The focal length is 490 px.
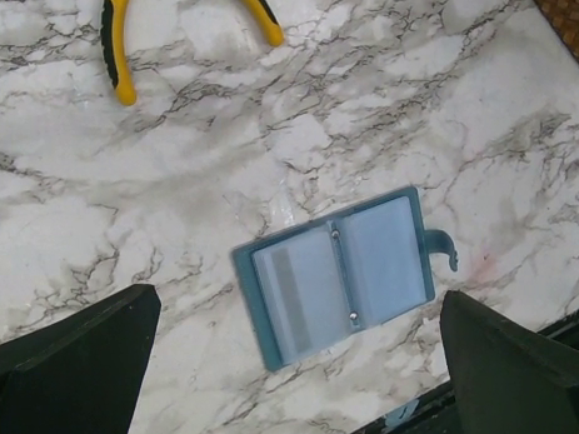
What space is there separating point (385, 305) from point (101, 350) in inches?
12.09

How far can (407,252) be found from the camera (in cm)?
39.4

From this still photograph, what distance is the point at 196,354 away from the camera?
355mm

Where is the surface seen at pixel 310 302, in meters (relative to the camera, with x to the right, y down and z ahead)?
(0.016, 0.063, 0.362)

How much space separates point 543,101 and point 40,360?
0.459 meters

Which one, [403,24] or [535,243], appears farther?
[535,243]

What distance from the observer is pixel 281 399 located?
389 mm

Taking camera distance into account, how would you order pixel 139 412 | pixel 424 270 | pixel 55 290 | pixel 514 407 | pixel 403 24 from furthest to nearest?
1. pixel 424 270
2. pixel 403 24
3. pixel 139 412
4. pixel 55 290
5. pixel 514 407

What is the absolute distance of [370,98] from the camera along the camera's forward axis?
0.370m

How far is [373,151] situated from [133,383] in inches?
11.28

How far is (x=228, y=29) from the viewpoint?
1.064 ft

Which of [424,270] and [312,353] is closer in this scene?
[312,353]

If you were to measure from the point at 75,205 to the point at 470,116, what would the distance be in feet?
1.018

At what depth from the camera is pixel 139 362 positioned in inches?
5.36

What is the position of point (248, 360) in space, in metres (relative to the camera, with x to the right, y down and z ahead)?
(-0.031, 0.110, 0.372)

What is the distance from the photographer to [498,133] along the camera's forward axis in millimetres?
421

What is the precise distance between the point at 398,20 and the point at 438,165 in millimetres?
118

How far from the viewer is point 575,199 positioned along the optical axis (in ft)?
1.550

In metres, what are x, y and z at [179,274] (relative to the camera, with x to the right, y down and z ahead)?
(-0.076, 0.040, 0.341)

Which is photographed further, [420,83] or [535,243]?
[535,243]

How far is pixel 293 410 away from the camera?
39.5cm

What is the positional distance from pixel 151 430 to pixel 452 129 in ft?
1.087

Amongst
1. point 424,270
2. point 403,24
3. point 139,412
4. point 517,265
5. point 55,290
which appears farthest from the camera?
point 517,265
